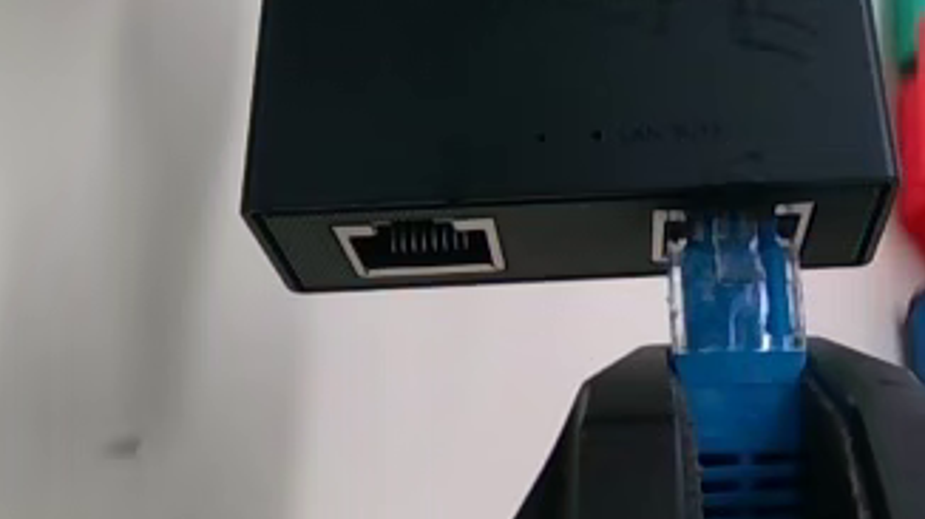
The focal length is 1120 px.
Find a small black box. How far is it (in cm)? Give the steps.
Location: (563, 24)
Endpoints: (260, 54), (872, 25)
Apparent span = √((872 - 260)² + (54 - 25)²) = 613 px
True span ≈ 5.9 cm
Distance from the camera = focal length · true span / apparent span = 1120 · 5.9 / 613 = 10.8 cm
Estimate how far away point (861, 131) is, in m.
0.103
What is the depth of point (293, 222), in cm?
10.2
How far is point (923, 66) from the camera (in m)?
0.523
